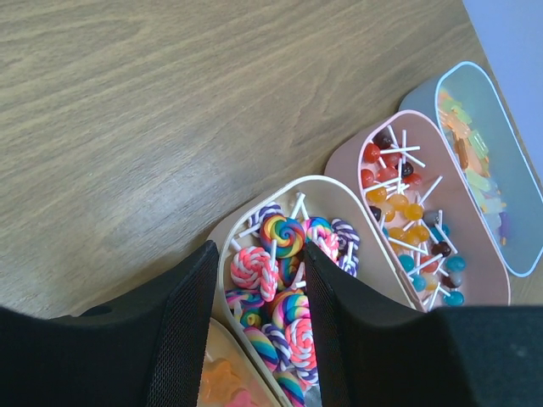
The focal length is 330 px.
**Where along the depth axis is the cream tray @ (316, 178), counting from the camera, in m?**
0.192 metres or so.

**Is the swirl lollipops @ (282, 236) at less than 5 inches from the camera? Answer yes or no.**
No.

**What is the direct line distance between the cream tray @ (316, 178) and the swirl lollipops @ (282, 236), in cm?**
I get 3.9 centimetres.

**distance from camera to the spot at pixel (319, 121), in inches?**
9.6 inches, roughly.

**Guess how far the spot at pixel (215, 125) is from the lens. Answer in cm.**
About 20.3 centimetres.

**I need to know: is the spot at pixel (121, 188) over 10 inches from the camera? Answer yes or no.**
No.

